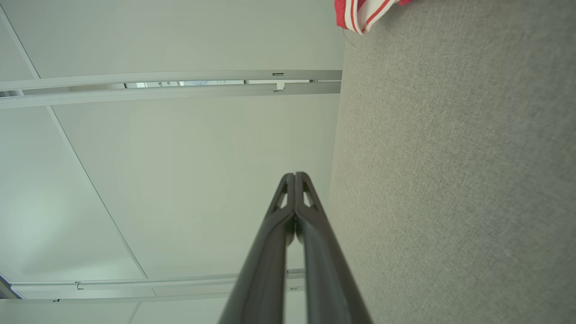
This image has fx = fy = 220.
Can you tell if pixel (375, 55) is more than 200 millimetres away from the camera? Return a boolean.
true

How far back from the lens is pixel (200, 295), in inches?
46.9 inches

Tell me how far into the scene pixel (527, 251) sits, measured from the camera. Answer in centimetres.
11.8 centimetres

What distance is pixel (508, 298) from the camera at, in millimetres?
130 millimetres

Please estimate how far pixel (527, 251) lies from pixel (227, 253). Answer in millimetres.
1096 millimetres

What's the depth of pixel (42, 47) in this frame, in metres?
0.586 metres

